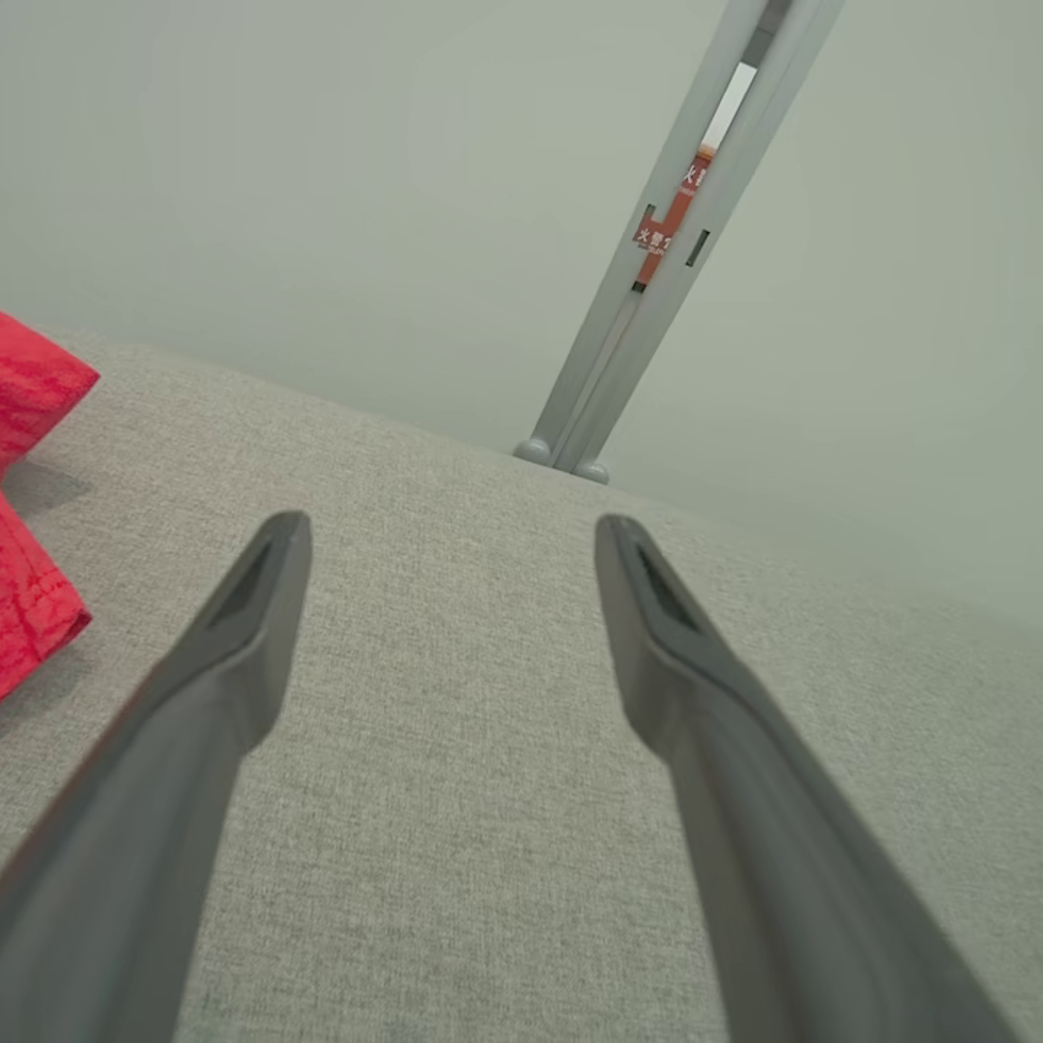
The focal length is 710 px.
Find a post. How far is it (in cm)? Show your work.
Pixel: (617, 364)
Edges: (634, 206), (715, 246)
Span in pixels = √((715 - 634)² + (246 - 206)²) = 90 px
Real span ≈ 8.3 cm
Distance from the camera = focal length × real span / span in pixels = 710 × 8.3 / 90 = 65.5 cm
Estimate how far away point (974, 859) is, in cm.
27.8
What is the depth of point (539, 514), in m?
0.394
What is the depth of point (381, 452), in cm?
39.9
